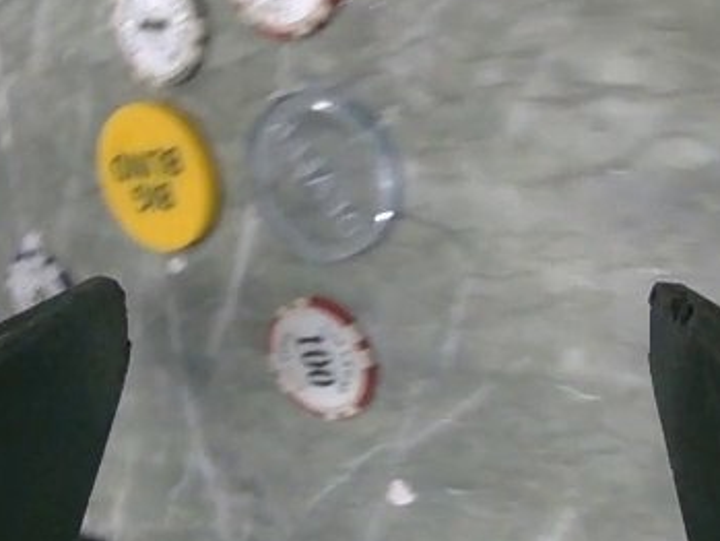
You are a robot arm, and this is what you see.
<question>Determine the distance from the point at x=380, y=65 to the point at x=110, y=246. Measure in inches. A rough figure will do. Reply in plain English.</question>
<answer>The actual distance between the point at x=380, y=65 and the point at x=110, y=246 is close to 6 in.</answer>
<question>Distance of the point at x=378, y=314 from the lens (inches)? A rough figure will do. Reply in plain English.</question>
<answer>The point at x=378, y=314 appears at a camera distance of 11 in.</answer>
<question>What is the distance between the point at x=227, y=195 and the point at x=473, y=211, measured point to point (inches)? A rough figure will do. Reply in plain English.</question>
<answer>The real-world distance between the point at x=227, y=195 and the point at x=473, y=211 is approximately 3 in.</answer>
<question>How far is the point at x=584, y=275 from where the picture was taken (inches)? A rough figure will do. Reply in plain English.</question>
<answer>The camera is separated from the point at x=584, y=275 by 9 in.</answer>
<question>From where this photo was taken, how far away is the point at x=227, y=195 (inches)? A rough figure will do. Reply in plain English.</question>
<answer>The distance from the camera to the point at x=227, y=195 is 11 in.</answer>
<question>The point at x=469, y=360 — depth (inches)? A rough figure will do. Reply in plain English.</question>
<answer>In this image, the depth of the point at x=469, y=360 is roughly 10 in.</answer>
